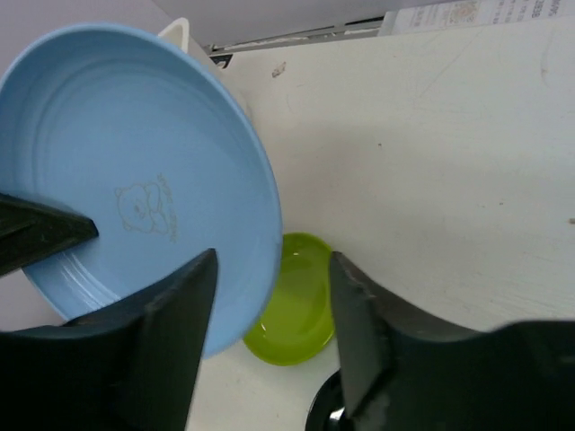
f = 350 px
Question: The gripper tips — how far from the light blue plate at <122, 135>? I need it in metres. Reply in plain English.
Answer: About 0.132 m.

